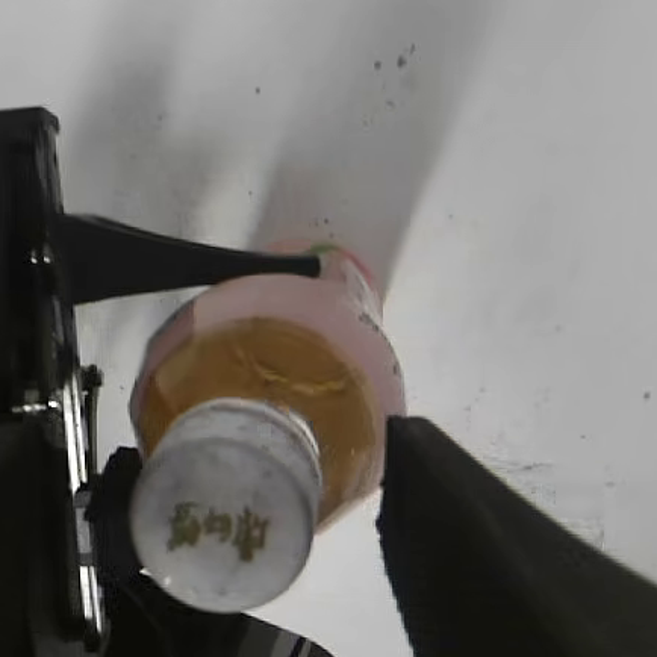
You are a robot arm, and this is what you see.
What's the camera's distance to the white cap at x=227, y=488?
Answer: ~11.5 cm
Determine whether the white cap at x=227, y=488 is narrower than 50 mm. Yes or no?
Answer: Yes
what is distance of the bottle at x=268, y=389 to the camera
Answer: ~15.3 cm
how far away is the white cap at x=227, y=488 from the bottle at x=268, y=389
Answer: ~4.0 cm
